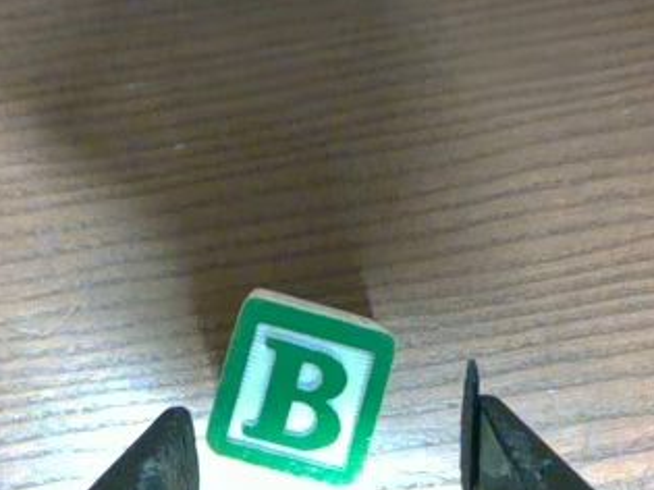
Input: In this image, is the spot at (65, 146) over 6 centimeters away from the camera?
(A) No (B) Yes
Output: (B) Yes
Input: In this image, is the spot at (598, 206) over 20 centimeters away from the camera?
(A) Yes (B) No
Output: (B) No
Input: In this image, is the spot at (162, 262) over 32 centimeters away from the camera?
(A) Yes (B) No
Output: (B) No
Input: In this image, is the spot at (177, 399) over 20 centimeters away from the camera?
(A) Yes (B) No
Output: (B) No
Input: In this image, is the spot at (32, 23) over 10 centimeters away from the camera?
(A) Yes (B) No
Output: (A) Yes
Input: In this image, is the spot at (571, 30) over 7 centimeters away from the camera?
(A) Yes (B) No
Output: (A) Yes
